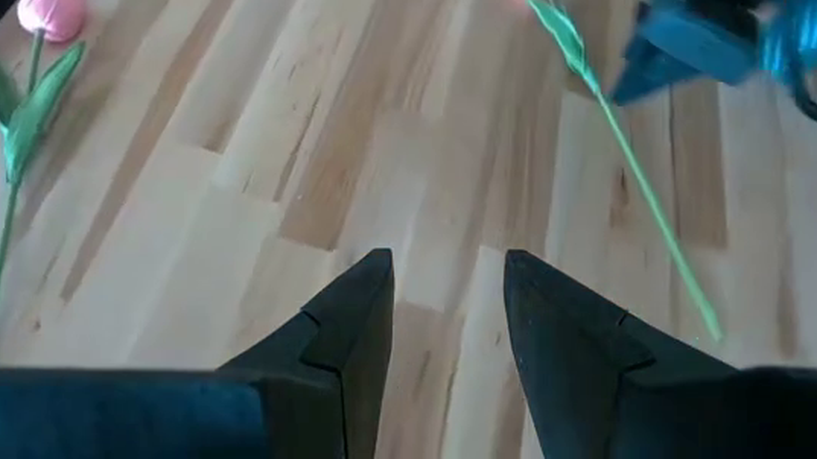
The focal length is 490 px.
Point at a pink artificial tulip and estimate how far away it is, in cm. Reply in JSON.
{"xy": [52, 2], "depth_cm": 32.6}
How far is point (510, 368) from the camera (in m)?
0.293
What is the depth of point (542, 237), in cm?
33.2
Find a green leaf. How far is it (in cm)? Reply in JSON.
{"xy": [35, 111], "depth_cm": 30.2}
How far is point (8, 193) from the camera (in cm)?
29.5
